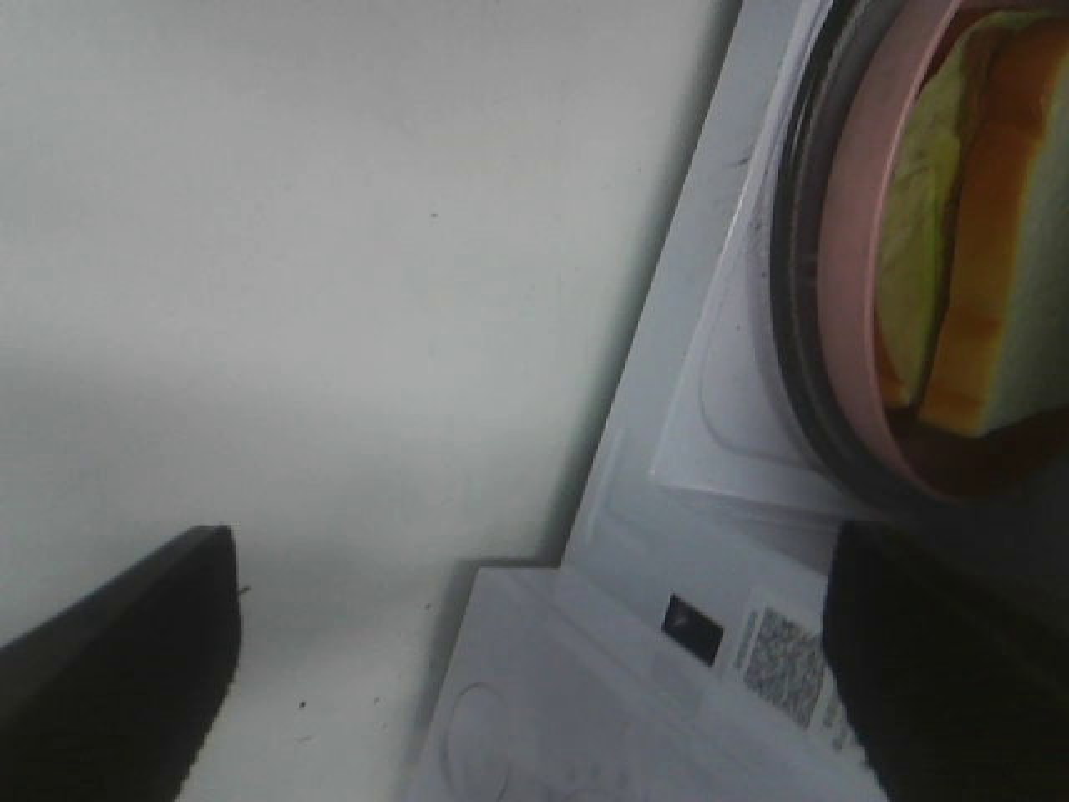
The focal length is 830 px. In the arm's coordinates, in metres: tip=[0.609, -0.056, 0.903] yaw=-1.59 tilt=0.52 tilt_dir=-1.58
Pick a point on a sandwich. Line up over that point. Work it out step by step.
Sandwich: at (986, 249)
Where the gripper would land: (262, 313)
Gap right in the image ≈ 0.220 m
Gap up in the image ≈ 0.011 m
Image right, in the arm's axes = (cos(yaw), sin(yaw)) = (cos(-1.59), sin(-1.59)) = (-0.019, -1.000)
Image up, in the arm's axes = (-sin(yaw), cos(yaw)) = (1.000, -0.019)
Move = gap right × image right + gap up × image up = 0.220 × (-0.019, -1.000) + 0.011 × (1.000, -0.019) = (0.007, -0.220) m
Goal = tip + move = (0.609, -0.056) + (0.007, -0.220) = (0.616, -0.276) m
Length of the move = √(0.007² + (-0.220)²) = 0.220 m
Already lined up (within 0.02 m)? 0.220 ≥ 0.02, so no
